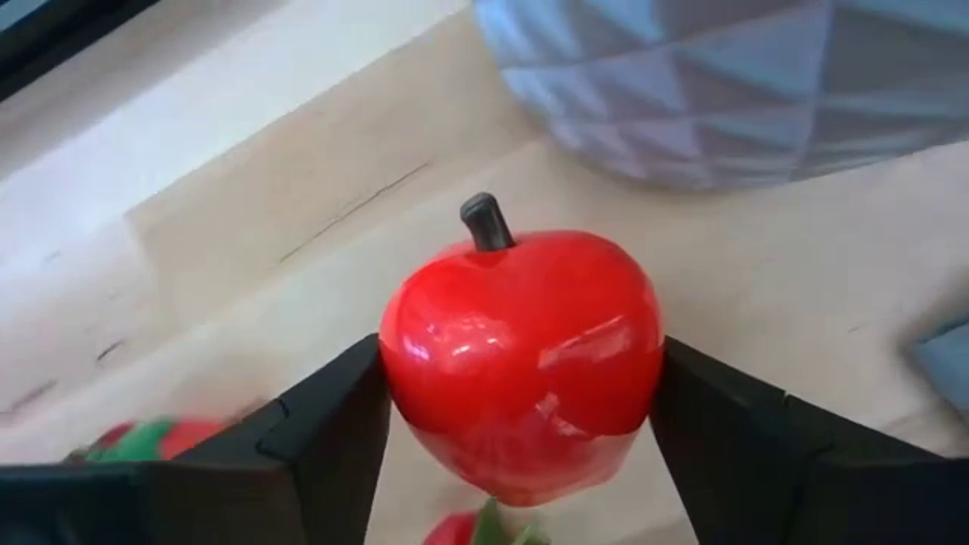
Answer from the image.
Where does the red apple lie, in inches, relative to the point between the gripper's closed fingertips? Use camera axes x right, y down, z forward.
(-0.2, -0.1, -1.2)
If the gripper had to move its fingertip point to the blurred berry, what x, y, z displacement in inches along the camera axes (x right, y down, z forward) would that be?
(-4.0, 1.1, 0.9)
